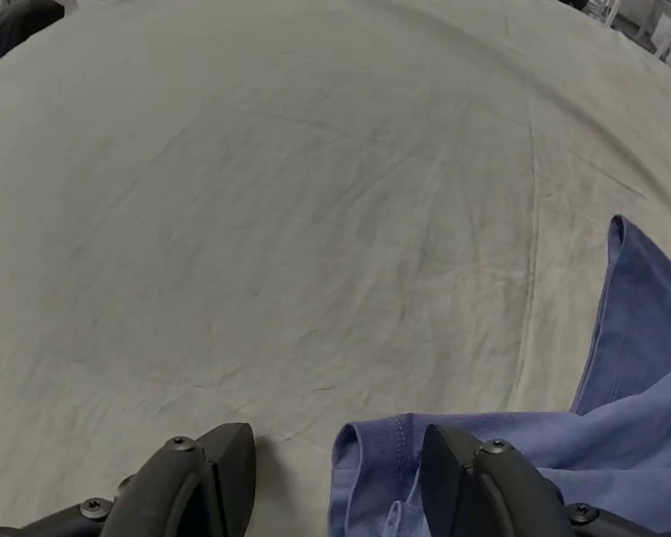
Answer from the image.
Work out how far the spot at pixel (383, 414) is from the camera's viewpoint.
Estimated at 0.113 metres.
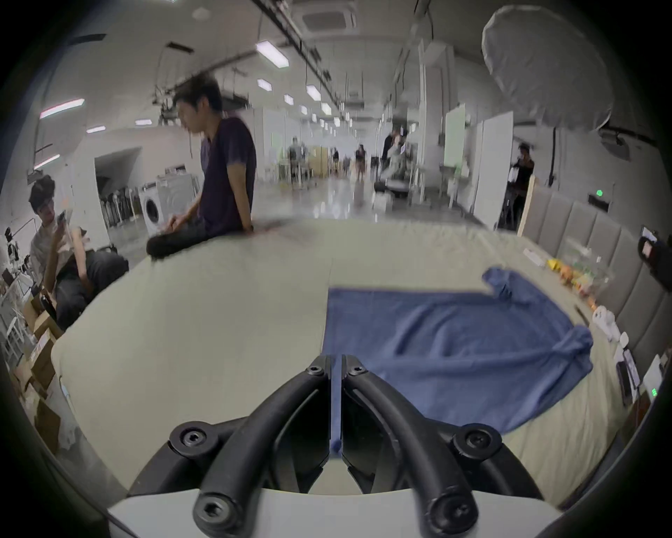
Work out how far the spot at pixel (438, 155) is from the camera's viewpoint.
Estimated at 4.344 metres.
